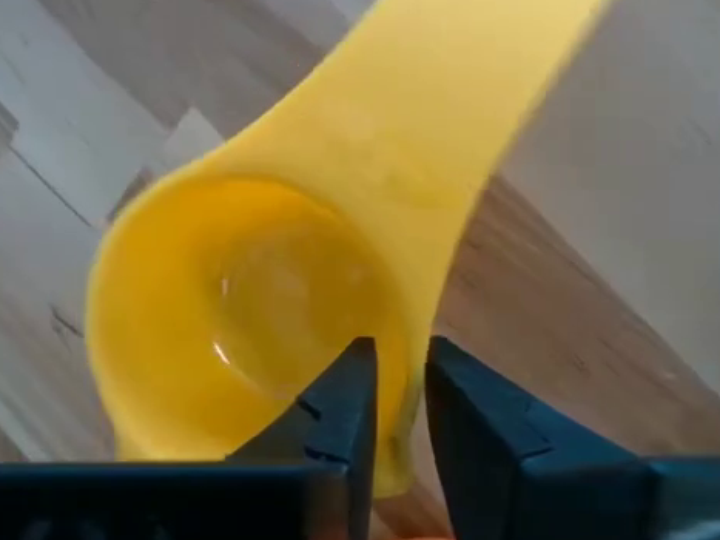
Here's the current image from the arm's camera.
In this photo, of the point at (424,82) and the point at (137,375), the one closer to the camera is the point at (424,82).
Between the point at (355,526) and the point at (162,119), the distance is 11.9 cm.
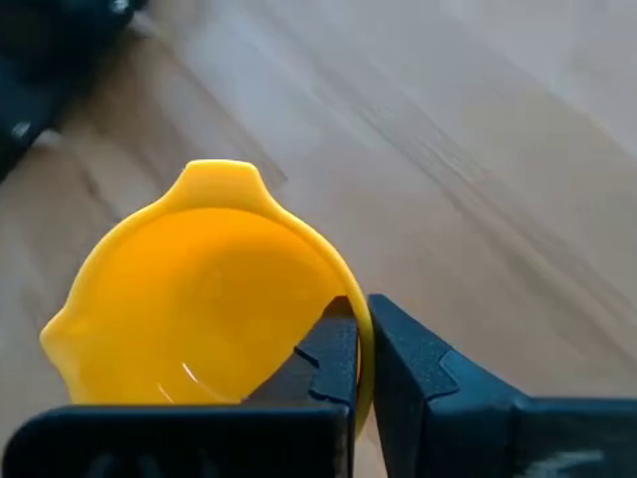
In this photo, of the point at (153,267) and the point at (538,150), the one closer to the camera is the point at (153,267).
Between the point at (396,57) and the point at (416,231), the distance is 9.5 cm.
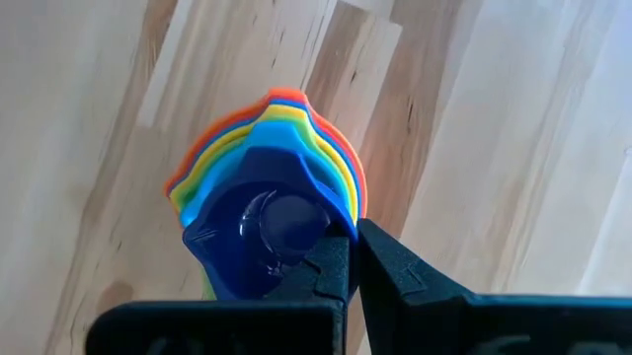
In this photo, of the point at (283,169) and the point at (16,98), the one closer to the camera is the point at (283,169).
Between the point at (378,106) and the point at (283,169), the distance is 12.0 cm.
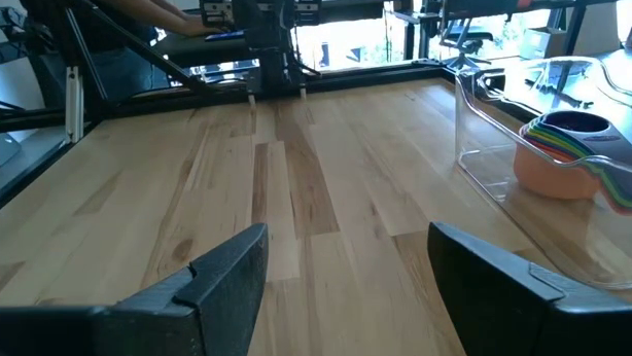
In this photo, of the point at (371,265) and the point at (309,201), the one closer to the camera is the point at (371,265).
Between the point at (371,265) and the point at (187,133), the distance is 42.7 cm.
